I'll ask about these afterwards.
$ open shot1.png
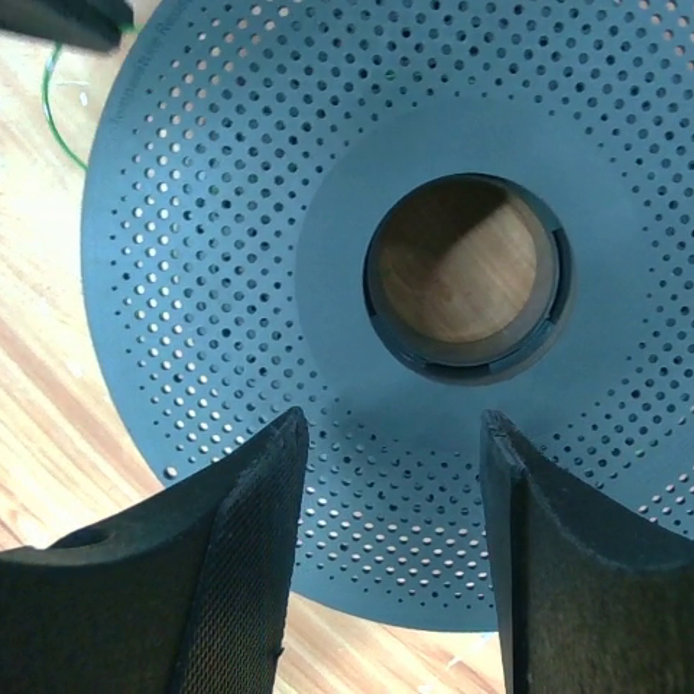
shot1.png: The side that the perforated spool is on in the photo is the right.
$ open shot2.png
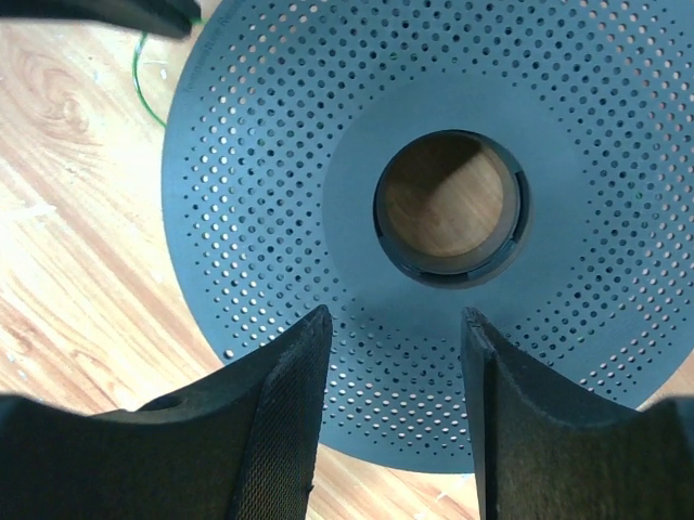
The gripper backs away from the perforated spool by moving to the left.
